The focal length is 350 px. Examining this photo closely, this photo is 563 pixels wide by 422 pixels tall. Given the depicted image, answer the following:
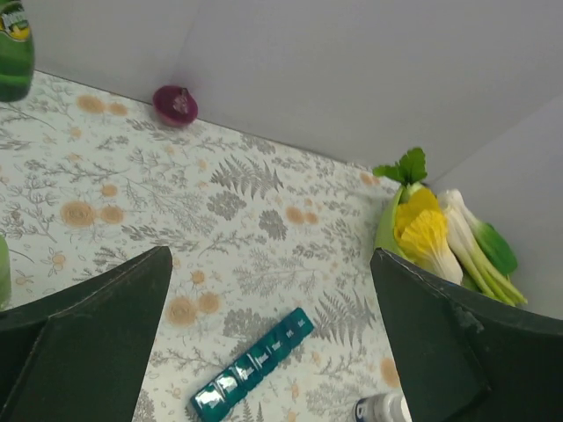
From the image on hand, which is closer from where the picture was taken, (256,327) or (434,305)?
(434,305)

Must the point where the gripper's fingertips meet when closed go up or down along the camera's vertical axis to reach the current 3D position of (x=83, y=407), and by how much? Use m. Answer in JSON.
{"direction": "down", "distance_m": 0.029}

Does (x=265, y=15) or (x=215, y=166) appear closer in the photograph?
(x=265, y=15)

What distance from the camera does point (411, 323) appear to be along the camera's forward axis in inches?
4.28

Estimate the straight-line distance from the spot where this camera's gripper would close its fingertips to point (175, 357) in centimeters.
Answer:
32.4

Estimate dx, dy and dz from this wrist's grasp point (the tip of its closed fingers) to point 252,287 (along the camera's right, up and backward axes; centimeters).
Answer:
(-3.1, -9.2, -37.0)

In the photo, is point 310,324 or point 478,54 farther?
point 478,54

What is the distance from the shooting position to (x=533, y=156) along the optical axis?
81.2 centimetres

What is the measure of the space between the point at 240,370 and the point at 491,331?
399 millimetres

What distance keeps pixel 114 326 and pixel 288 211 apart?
0.553m

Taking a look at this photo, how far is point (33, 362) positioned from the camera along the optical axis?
0.214 ft

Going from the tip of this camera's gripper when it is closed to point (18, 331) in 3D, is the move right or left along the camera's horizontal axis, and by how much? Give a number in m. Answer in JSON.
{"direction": "left", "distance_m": 0.044}

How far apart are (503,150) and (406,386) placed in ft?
3.135

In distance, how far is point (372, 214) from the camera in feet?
2.577

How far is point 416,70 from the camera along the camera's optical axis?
0.670 meters

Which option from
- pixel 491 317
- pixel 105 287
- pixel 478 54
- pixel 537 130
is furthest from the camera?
pixel 537 130

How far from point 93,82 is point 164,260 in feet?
1.787

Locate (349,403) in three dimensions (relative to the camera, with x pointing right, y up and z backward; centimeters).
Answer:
(11.0, -27.7, -50.1)

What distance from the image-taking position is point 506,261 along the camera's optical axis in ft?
2.506

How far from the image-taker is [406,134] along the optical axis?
828 millimetres

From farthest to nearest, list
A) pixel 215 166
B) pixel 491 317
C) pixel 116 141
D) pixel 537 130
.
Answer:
pixel 537 130, pixel 215 166, pixel 116 141, pixel 491 317

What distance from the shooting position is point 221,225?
1.797 feet

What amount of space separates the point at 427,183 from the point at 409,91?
399mm

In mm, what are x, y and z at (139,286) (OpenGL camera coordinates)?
(-45, -24, -115)

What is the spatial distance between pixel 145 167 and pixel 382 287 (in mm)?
472

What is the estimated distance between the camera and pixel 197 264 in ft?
1.612

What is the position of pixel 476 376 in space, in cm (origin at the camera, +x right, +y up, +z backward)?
(4.4, -3.5, -7.4)
